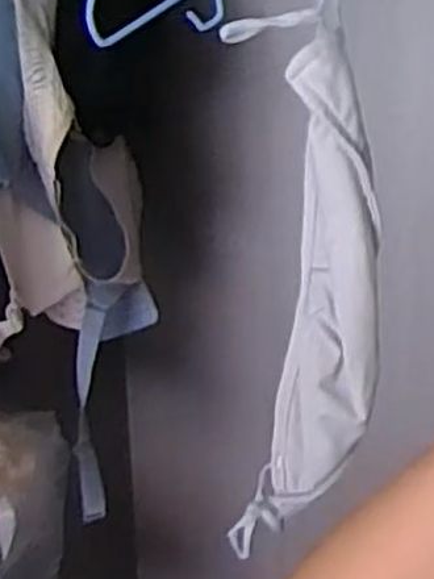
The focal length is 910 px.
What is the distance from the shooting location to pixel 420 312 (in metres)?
0.842

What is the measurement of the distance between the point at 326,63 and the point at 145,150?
0.490 m

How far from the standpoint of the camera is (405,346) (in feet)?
2.797

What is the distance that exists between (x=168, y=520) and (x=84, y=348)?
41.3cm

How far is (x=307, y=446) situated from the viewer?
461 millimetres

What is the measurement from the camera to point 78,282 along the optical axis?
798 mm

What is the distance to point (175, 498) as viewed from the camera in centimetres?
112.4

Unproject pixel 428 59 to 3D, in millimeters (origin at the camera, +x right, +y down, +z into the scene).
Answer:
(171, -186, 757)

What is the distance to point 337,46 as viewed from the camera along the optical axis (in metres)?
0.397

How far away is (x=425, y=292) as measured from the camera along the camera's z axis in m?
0.836

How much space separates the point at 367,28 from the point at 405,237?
0.185m

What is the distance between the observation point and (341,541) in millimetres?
318

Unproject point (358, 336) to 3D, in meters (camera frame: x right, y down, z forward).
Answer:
(0.064, 0.021, 0.418)

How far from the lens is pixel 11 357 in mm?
750

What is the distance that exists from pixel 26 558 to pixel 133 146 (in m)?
0.382

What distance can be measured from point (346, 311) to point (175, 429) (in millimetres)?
691

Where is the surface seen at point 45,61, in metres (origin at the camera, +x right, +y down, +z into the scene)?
(-0.121, -0.161, 0.642)

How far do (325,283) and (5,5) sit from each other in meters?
0.344
